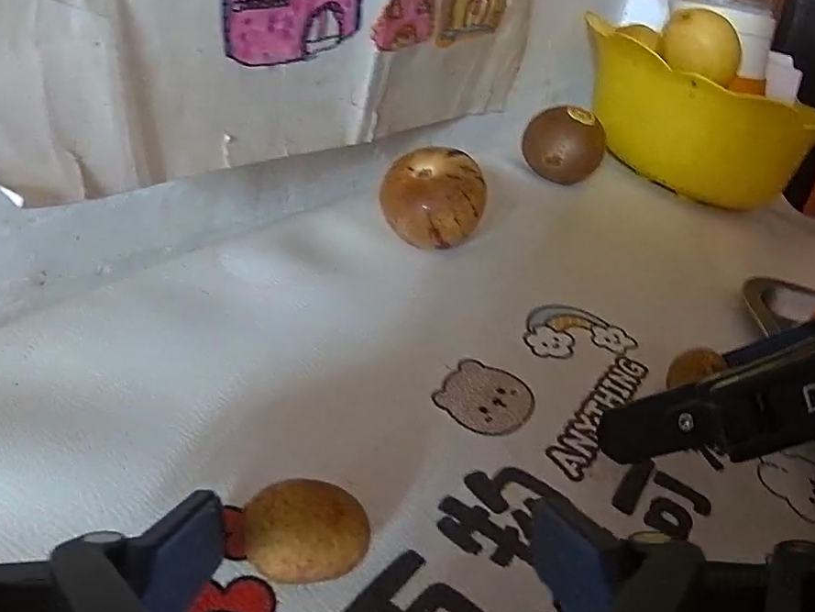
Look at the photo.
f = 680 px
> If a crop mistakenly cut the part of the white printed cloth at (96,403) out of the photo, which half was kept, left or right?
right
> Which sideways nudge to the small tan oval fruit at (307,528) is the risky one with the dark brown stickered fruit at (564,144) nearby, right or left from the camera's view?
right
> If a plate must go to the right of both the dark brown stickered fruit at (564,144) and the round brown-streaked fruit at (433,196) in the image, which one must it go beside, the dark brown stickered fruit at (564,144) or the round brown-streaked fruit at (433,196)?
the dark brown stickered fruit
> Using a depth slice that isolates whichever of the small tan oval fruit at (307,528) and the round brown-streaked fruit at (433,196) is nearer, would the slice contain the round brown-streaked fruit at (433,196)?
no
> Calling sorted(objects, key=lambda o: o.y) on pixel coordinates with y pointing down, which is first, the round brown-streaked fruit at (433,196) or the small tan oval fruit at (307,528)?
the round brown-streaked fruit
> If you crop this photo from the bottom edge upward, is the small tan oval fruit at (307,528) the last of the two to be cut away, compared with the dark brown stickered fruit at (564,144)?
no
